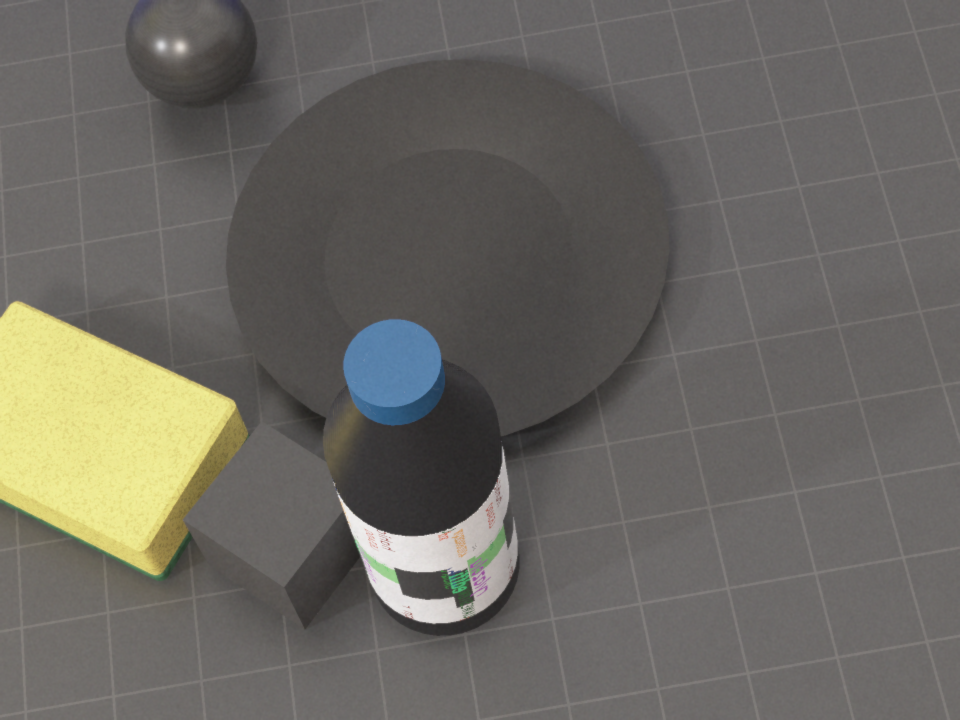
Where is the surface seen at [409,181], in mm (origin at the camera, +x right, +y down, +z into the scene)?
(-30, -76, 795)

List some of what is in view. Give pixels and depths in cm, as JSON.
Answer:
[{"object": "plate", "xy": [452, 234], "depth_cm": 78.1}, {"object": "ball", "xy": [191, 49], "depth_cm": 77.9}]

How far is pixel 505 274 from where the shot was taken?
771 millimetres

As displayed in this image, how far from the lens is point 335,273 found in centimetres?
77.7

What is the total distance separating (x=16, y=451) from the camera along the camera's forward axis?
28.14 inches

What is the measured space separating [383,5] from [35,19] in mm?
161

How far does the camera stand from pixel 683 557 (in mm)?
713

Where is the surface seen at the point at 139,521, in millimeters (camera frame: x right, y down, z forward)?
(-128, 61, 698)

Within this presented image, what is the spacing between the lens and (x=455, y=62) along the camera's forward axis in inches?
31.84

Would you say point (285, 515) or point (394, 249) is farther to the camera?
point (394, 249)

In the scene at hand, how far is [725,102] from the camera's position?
31.72 inches

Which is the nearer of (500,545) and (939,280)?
(500,545)

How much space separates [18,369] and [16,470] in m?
0.044

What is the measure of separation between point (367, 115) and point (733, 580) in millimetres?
257

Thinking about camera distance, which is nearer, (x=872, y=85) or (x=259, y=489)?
(x=259, y=489)

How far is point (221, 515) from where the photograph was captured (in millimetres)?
683

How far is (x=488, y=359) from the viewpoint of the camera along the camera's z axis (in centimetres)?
75.3

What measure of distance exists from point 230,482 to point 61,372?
0.092 metres
